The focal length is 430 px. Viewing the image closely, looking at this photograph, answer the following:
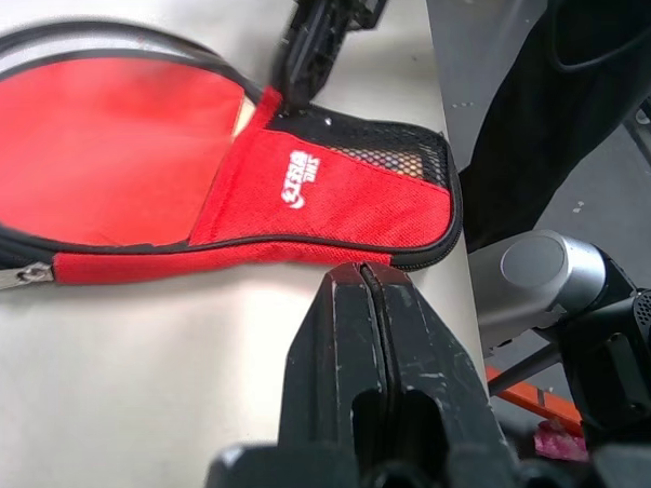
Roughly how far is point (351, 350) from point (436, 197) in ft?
0.58

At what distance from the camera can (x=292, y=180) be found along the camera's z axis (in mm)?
211

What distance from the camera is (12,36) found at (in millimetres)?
244

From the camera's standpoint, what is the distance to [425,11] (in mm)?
404

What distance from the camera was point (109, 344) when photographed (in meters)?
0.17

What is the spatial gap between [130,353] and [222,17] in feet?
0.89

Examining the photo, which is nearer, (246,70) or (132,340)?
(132,340)

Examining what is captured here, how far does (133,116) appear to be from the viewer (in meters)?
0.24

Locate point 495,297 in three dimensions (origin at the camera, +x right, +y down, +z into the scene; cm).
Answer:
(14.5, 4.6, 36.3)

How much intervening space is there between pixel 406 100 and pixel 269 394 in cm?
22.2

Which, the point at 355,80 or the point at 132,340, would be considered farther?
the point at 355,80

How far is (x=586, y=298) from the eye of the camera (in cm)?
34.6

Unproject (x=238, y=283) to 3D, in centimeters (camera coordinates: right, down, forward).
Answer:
(-4.0, 1.8, 19.8)

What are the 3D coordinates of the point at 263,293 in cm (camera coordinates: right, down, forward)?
(-2.9, 2.3, 19.7)

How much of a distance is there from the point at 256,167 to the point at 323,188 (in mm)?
36

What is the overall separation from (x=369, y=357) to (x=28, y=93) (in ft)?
0.84

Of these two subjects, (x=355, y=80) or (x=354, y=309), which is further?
(x=355, y=80)

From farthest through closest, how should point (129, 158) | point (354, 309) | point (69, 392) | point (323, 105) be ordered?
point (323, 105) → point (129, 158) → point (69, 392) → point (354, 309)

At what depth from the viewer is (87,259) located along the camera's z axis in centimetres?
17.3

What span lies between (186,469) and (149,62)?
229 mm

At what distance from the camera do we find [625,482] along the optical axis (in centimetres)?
5.2

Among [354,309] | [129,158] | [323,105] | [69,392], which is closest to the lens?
[354,309]

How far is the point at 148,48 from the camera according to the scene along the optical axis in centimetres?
26.5
